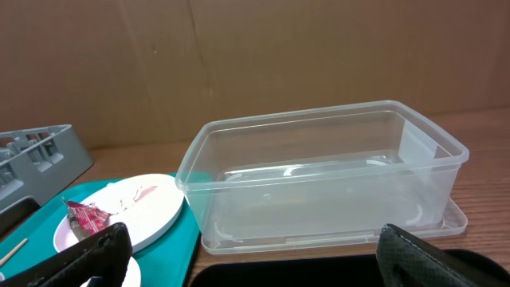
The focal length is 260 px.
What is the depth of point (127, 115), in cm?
64.4
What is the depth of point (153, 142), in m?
0.672
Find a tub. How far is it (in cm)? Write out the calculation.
Position in the image: (319, 175)
Edge pixels: (181, 189), (461, 163)
Apparent size = sqrt((461 - 181)^2 + (189 - 163)^2) = 281 px
True size ≈ 28.3 cm
Depth = focal length * true size / apparent size = 260 * 28.3 / 281 = 26.2 cm
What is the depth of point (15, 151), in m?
0.596
